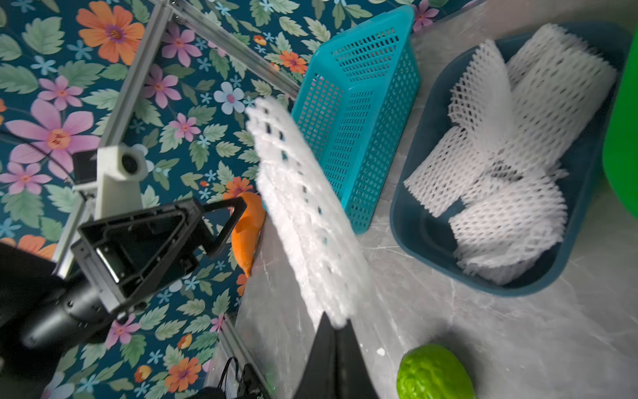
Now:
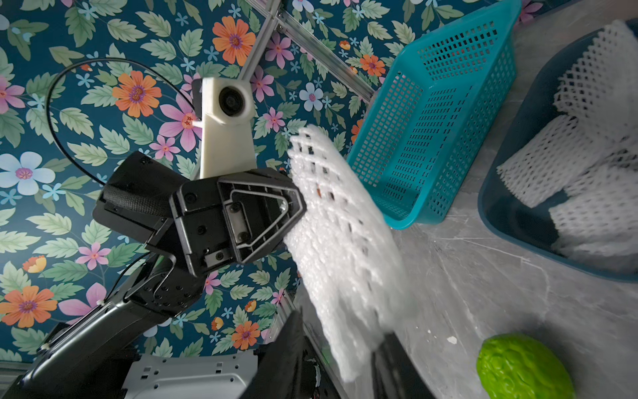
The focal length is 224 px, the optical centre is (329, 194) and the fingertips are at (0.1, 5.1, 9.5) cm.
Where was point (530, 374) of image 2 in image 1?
[437, 392]
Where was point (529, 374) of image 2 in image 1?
[437, 392]
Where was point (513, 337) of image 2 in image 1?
[424, 352]
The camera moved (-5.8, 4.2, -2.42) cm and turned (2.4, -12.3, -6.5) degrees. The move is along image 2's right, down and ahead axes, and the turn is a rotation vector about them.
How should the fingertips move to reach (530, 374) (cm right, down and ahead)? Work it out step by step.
Same point in image 1: (437, 392)
Lens distortion: small
Corrected for the turn = (437, 392) rotated by (-2.4, 12.3, 6.5) degrees = (481, 454)
Parallax in y = 454 - 374 = 80 px
Pixels from centre = 454 - 194 = 260 px
Depth = (focal length × move down - pixels from centre × move ahead) / parallax = (224 × 4.2 - 260 × (-2.42)) / 80 = (940.8 - (-629.2)) / 80 = 1570 / 80 = 19.6 cm
Right of the camera ≈ 17.7 cm
Down from the camera ≈ 14.8 cm
Offset = (right, down, depth) - fingertips = (17.7, 14.8, 19.6) - (0.1, 5.1, 9.5) = (17.6, 9.7, 10.1) cm
If I closed now, would that point be between the fingertips? no
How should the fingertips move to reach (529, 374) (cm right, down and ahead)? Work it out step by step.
Same point in image 1: (437, 392)
Lens distortion: small
Corrected for the turn = (437, 392) rotated by (-2.4, 12.3, 6.5) degrees = (481, 454)
Parallax in y = 454 - 374 = 80 px
Pixels from centre = 454 - 194 = 260 px
Depth = (focal length × move down - pixels from centre × move ahead) / parallax = (224 × 4.2 - 260 × (-2.42)) / 80 = (940.8 - (-629.2)) / 80 = 1570 / 80 = 19.6 cm
Right of the camera ≈ 17.6 cm
Down from the camera ≈ 14.8 cm
Offset = (right, down, depth) - fingertips = (17.6, 14.8, 19.6) - (0.1, 5.1, 9.5) = (17.5, 9.7, 10.1) cm
If I closed now, would that point be between the fingertips? no
